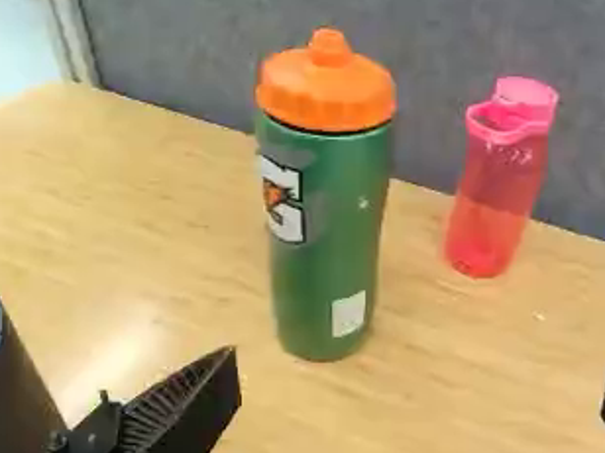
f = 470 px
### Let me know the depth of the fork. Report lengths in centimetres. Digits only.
fork not found

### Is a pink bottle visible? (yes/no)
yes

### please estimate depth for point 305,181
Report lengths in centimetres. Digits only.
25.3

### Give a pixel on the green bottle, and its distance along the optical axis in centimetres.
329,212, 26.4 cm

